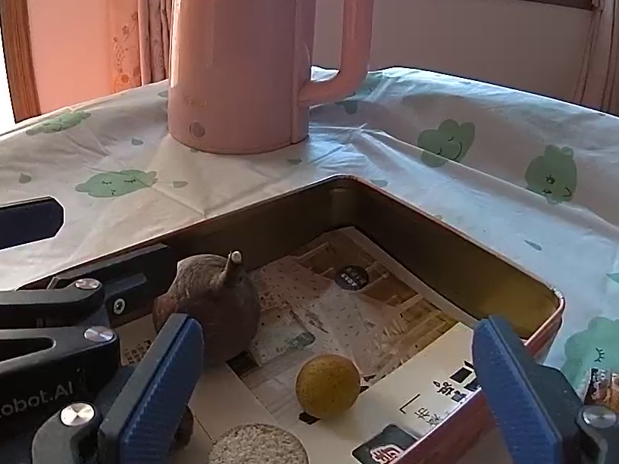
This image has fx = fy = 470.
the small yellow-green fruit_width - 2.5 centimeters
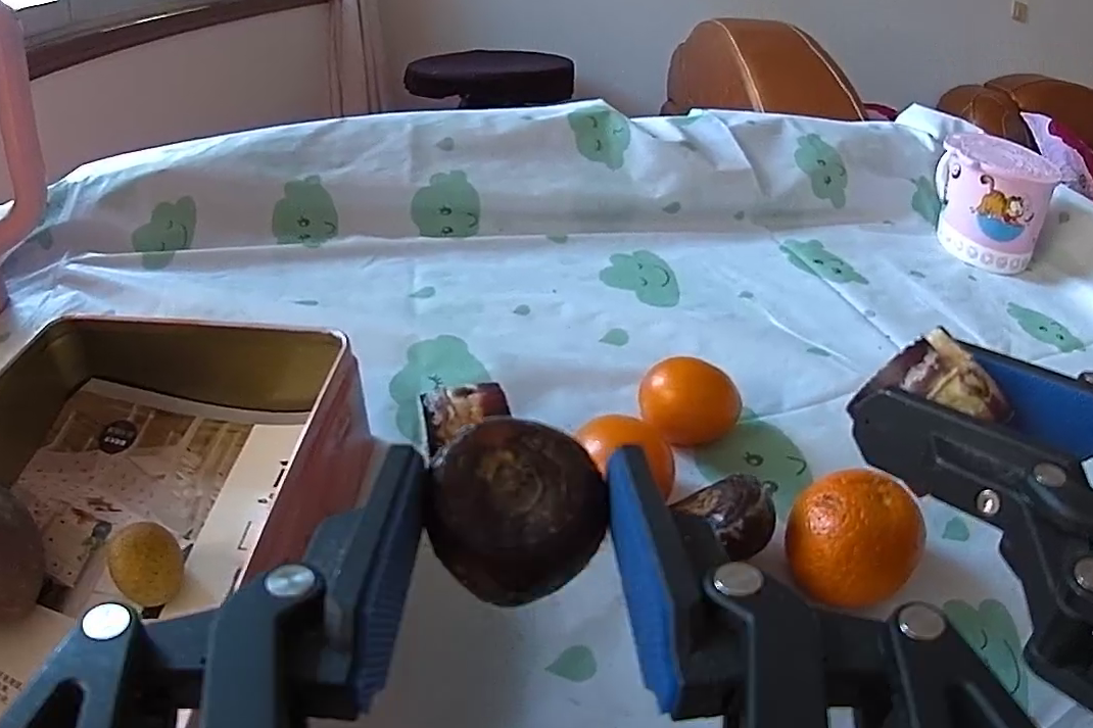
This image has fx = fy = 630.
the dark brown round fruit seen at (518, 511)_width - 3.4 centimeters
